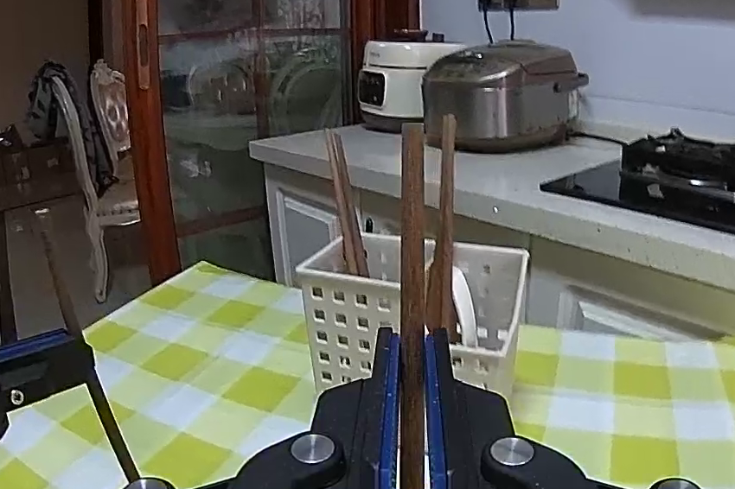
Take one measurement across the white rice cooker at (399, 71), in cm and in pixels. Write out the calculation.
Physical size ≈ 24.6 cm
Edge pixels: (368, 126), (417, 41)
Apparent size = sqrt((417 - 368)^2 + (126 - 41)^2) = 98 px
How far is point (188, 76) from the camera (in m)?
1.254
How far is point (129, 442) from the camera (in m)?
0.377
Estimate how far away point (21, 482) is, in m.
0.305
